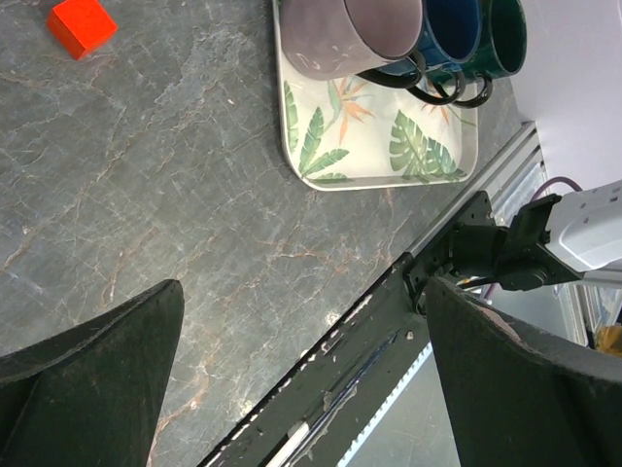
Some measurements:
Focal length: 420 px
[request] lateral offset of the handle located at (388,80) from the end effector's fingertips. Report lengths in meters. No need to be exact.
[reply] right by 0.08 m
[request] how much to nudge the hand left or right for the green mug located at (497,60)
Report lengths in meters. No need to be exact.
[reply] right by 0.19 m
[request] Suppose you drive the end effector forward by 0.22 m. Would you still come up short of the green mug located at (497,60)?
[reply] yes
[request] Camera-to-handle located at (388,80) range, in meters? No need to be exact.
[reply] 0.37 m
